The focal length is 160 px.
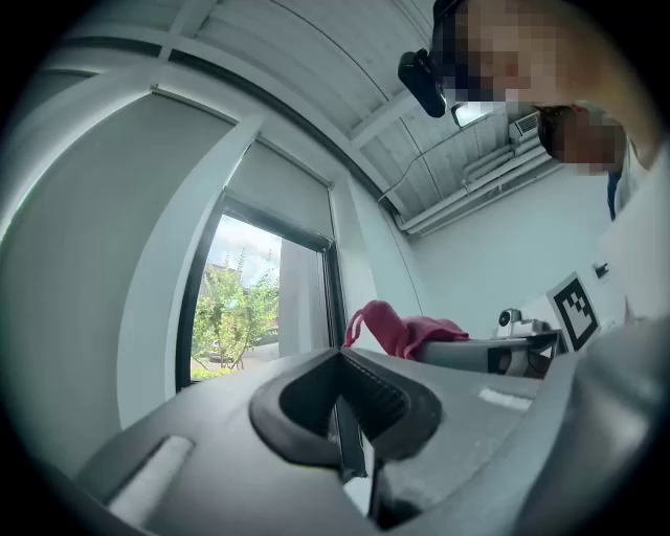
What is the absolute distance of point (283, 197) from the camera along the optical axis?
2.961ft

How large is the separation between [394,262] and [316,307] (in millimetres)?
710

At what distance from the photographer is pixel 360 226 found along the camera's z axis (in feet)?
3.266

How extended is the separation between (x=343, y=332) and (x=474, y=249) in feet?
6.287

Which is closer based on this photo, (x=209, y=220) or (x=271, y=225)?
(x=209, y=220)

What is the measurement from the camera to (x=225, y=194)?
62.7 cm

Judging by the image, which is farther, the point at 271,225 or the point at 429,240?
the point at 429,240

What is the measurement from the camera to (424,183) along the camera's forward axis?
5.881 ft

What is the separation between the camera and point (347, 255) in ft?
3.327

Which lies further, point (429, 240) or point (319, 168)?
point (429, 240)

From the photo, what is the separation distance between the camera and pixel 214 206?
1.896ft

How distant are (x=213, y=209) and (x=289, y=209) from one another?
0.433 m

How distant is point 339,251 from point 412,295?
77.7 centimetres

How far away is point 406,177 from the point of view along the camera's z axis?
5.590 feet

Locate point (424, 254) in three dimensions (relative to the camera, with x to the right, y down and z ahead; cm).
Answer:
(123.6, -18.6, 204.0)

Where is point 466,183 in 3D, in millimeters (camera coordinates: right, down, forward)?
(1542, -1004, 1425)

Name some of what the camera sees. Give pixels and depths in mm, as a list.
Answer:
- cloth (403, 329): 129 mm

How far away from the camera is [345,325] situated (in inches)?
34.02
